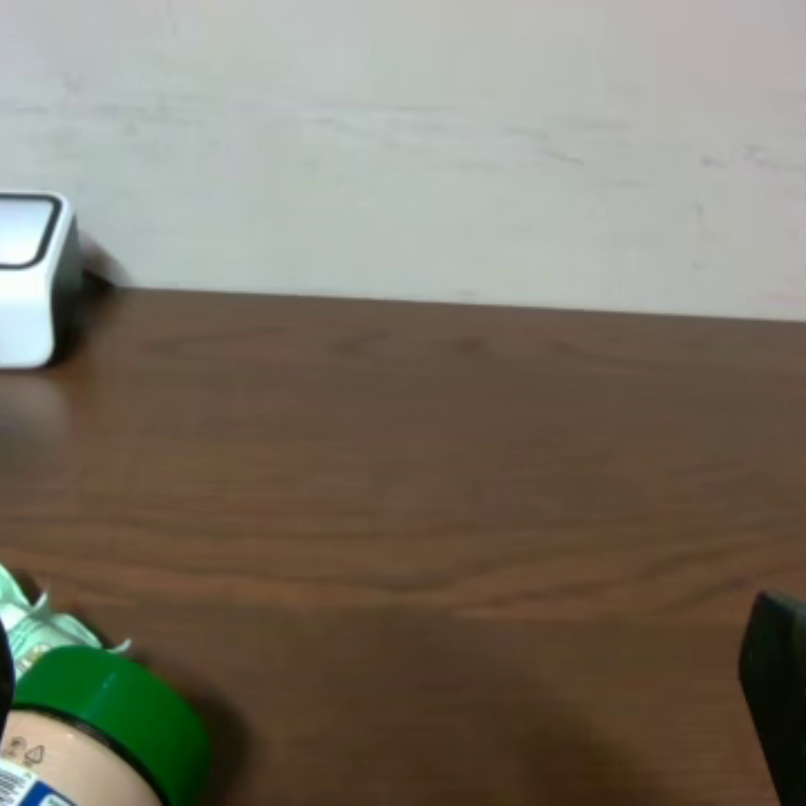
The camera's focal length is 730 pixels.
Is my end effector aligned on the jar inside 50 millimeters? Write 1 for yes and 0 for no. Answer: 0
Compared with the jaws, is the green-and-white packet on the left or the right? Answer: left
